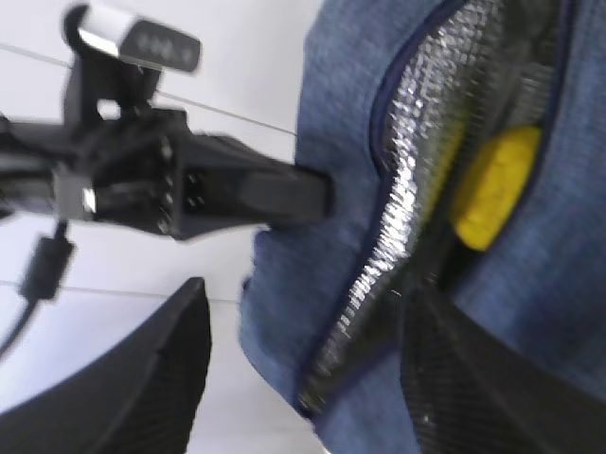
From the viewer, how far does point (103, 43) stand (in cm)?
21.8

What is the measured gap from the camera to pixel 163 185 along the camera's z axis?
0.21m

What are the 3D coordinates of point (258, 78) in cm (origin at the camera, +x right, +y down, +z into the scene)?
(-7.9, -21.9, 77.7)

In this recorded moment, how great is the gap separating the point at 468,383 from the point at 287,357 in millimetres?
136

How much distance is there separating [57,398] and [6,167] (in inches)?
7.25

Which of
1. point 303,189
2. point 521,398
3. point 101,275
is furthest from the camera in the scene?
point 101,275

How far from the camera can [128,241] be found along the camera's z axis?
74.8 cm

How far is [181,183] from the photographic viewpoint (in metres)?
0.21

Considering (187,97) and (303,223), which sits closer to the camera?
(303,223)

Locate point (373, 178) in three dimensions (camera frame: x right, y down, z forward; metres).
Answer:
(0.029, -0.013, 0.196)

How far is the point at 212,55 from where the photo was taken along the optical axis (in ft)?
2.50

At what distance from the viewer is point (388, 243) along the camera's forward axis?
0.21 meters

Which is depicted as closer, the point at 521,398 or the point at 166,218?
the point at 521,398

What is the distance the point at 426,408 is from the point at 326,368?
11.0cm

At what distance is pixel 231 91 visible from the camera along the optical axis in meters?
0.79

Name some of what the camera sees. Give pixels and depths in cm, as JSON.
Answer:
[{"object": "lemon", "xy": [494, 184], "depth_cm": 20.5}]

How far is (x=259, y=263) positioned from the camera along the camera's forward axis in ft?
0.72
